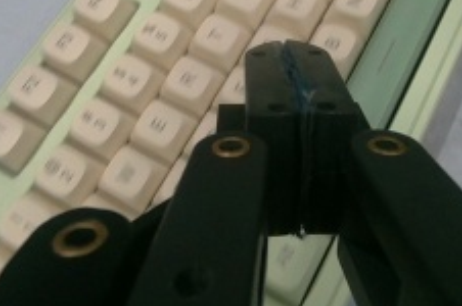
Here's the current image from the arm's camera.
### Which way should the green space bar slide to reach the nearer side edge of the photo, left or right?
right

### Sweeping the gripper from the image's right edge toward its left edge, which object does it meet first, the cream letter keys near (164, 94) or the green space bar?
the green space bar

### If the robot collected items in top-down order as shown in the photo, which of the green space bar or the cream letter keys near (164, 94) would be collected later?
the cream letter keys

